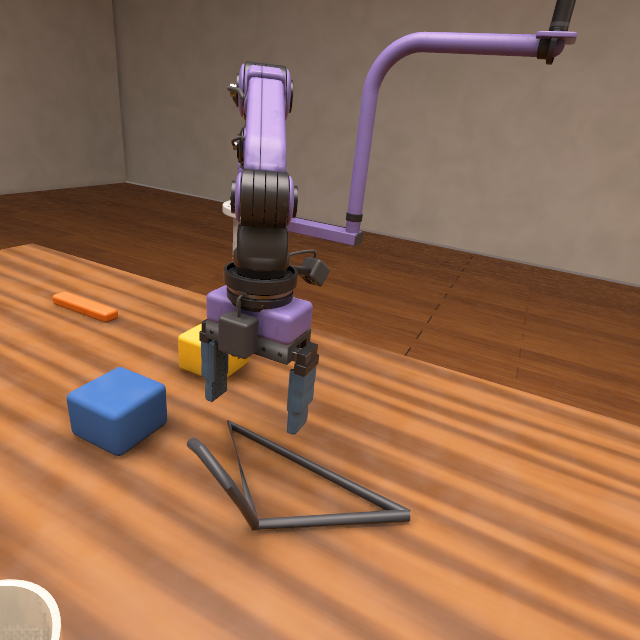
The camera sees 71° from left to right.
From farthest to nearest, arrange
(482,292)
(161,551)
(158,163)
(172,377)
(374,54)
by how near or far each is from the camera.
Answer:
1. (158,163)
2. (374,54)
3. (482,292)
4. (172,377)
5. (161,551)

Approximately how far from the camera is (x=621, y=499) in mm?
519

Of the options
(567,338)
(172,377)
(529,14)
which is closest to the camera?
(172,377)

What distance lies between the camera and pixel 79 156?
5.89 m

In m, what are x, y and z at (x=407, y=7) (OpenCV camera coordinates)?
(0.866, -3.091, 4.416)

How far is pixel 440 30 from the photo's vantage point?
14.304 ft

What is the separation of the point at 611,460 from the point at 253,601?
487 millimetres

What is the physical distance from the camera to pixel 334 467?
0.52m

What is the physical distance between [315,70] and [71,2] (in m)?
3.06

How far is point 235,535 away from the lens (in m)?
0.42

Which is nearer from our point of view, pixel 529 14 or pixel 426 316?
pixel 426 316

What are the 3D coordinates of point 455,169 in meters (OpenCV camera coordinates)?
(1.434, -1.592, 4.723)

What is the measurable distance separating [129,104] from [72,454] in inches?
276.58

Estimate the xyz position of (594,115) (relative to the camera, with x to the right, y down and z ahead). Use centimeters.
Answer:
(249.8, -186.1, 406.2)

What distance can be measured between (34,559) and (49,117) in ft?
21.15

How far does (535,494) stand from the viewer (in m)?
0.51

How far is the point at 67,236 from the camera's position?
3954mm

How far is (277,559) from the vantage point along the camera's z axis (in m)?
0.41

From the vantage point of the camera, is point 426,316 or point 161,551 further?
point 426,316

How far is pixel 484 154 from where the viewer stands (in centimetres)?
455.7

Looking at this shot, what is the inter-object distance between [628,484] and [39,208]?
18.252 ft

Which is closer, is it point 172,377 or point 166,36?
point 172,377

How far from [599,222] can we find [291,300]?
4.85 m
